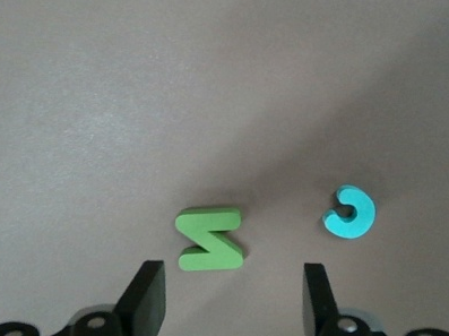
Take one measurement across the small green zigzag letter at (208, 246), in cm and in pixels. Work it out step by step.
Real size ≈ 3.2 cm
Edges: (207, 207), (210, 270)
Size in the image = sqrt((210 - 207)^2 + (270 - 207)^2) = 63 px
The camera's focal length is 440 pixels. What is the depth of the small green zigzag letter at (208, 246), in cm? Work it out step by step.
Distance = focal length * real size / size in the image = 440 * 3.2 / 63 = 22.3 cm
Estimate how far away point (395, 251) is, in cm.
22.4
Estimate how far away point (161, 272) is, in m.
0.154
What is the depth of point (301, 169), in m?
0.216
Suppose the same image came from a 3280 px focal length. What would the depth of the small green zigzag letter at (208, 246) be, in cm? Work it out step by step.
Distance = focal length * real size / size in the image = 3280 * 3.2 / 63 = 166.6 cm
